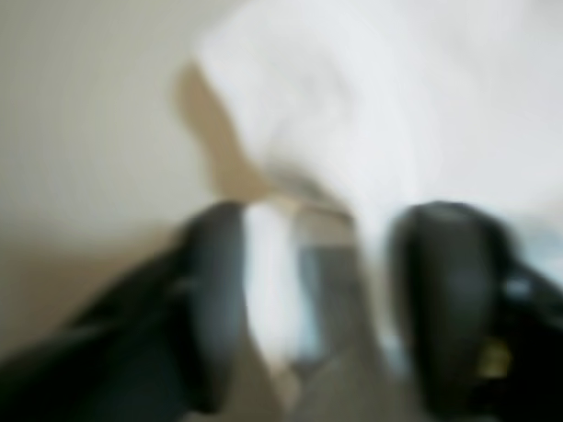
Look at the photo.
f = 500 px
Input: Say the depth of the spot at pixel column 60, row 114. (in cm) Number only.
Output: 20.9
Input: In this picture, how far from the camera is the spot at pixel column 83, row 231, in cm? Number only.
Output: 21.7
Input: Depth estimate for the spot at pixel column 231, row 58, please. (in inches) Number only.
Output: 5.5
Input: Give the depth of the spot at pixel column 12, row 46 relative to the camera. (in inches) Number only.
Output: 8.4
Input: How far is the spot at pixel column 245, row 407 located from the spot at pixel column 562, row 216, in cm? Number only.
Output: 13.4
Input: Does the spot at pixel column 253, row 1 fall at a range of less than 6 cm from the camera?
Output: No.
